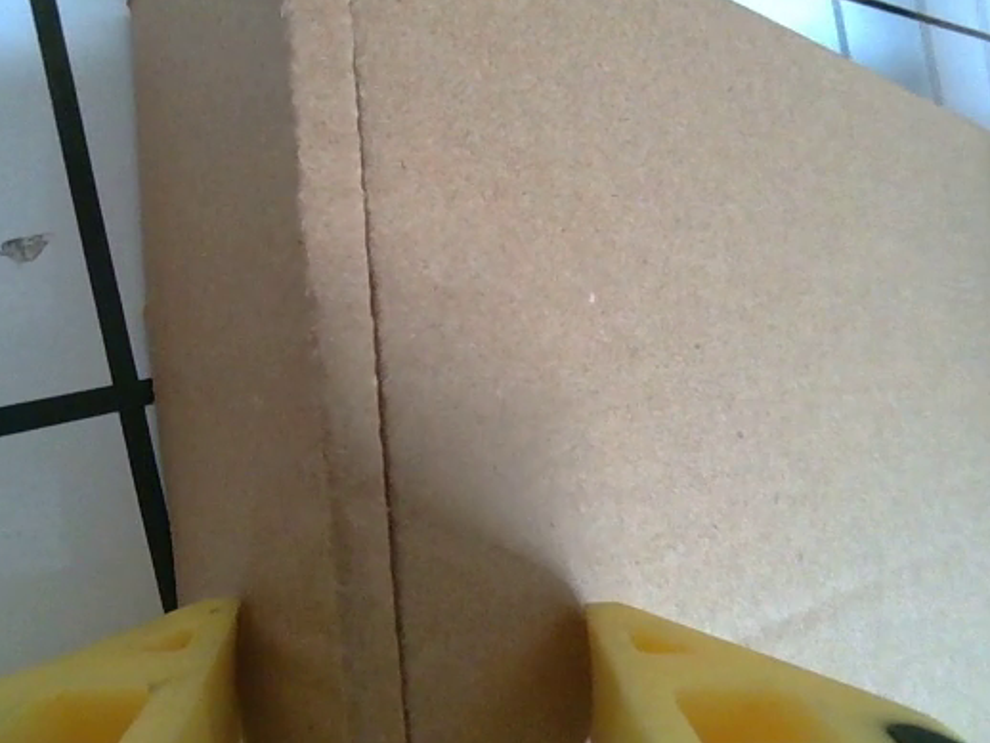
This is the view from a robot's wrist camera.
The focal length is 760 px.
**Is the gripper going to be short of the cardboard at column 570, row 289 even after moving 1.1 centimeters in the direction it points? Reply YES or NO.**
YES

**Robot, how far up or down in your own frame do you need to shift to line up with the cardboard?**
up: 3.8 centimeters

**Operator check: the cardboard left or right of TCP?**
right

